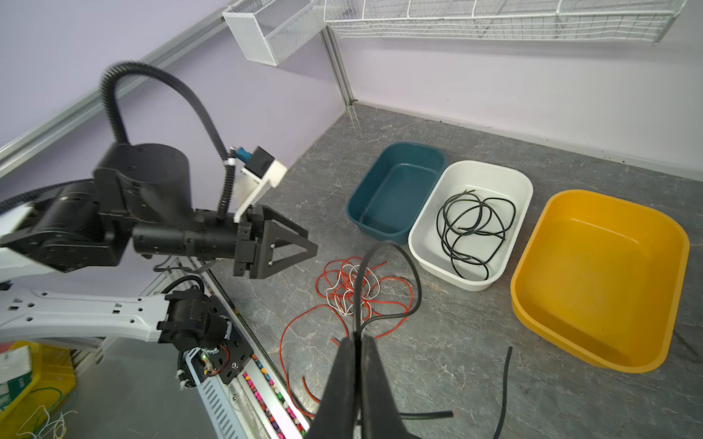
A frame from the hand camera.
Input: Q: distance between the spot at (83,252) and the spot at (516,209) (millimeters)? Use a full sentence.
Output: As the crow flies, the spot at (83,252) to the spot at (516,209) is 650 millimeters.
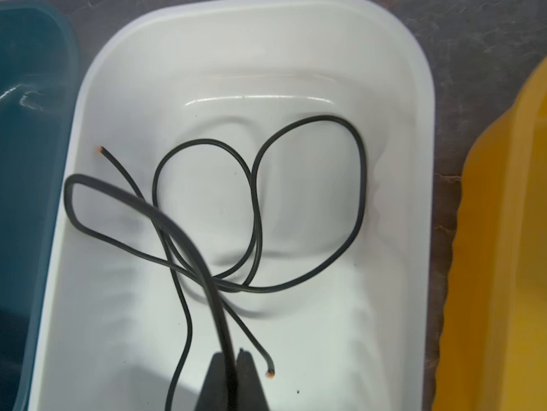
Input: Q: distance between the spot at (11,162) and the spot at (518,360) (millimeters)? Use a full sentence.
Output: As the crow flies, the spot at (11,162) to the spot at (518,360) is 356 millimeters.
